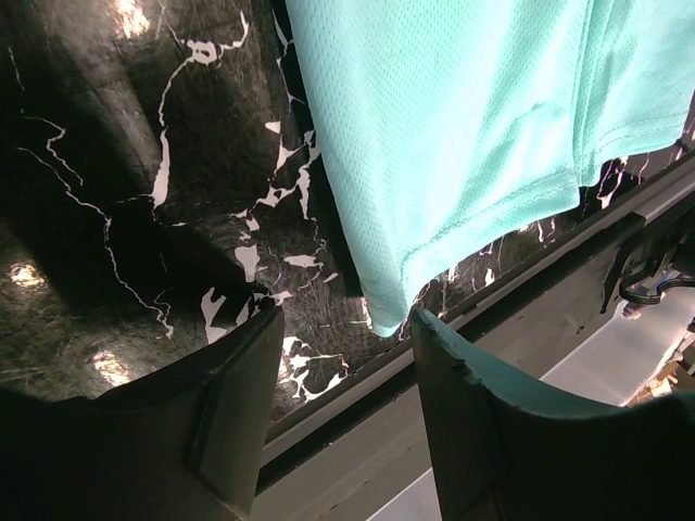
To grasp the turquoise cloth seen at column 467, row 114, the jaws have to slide right.
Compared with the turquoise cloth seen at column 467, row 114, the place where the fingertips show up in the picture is lower.
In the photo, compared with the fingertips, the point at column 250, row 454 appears lower.
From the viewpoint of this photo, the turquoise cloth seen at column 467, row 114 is 14.2 centimetres away.
